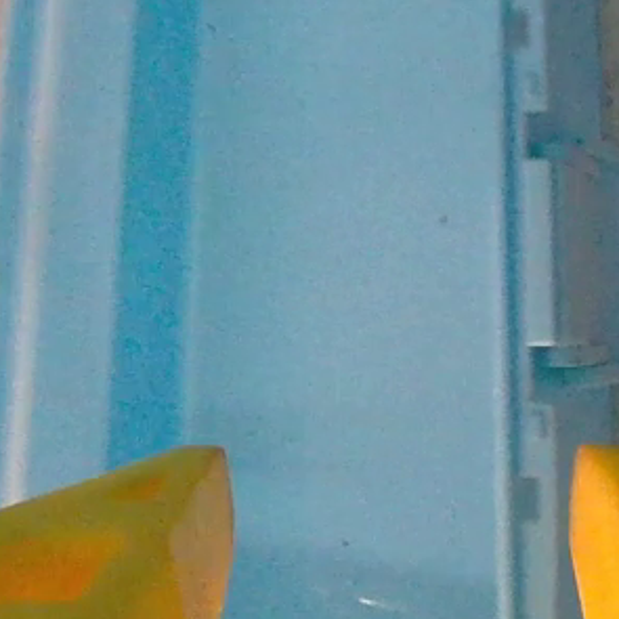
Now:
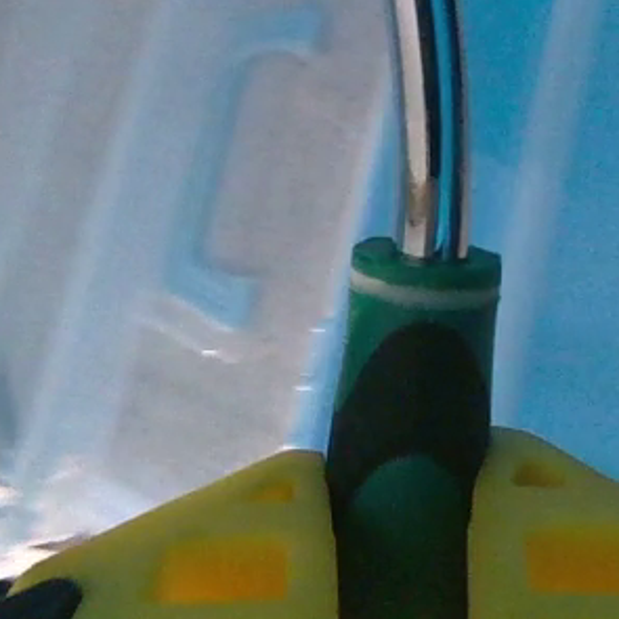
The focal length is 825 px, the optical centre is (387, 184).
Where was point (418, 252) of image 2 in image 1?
moved
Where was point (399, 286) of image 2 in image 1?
moved
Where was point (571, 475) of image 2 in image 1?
on the gripper
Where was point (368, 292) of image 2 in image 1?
moved
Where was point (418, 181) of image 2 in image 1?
moved
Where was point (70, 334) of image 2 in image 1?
out of view
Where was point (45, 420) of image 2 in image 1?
out of view
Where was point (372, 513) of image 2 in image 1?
on the gripper
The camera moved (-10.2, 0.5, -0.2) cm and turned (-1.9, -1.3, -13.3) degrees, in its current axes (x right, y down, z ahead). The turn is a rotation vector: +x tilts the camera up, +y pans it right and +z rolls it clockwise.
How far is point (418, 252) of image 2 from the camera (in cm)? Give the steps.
Same point in image 1: it moved, so can't triangulate
Depth by eye ≈ 7.8 cm
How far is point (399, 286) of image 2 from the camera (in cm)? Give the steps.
Same point in image 1: it moved, so can't triangulate
Depth by eye ≈ 7.5 cm
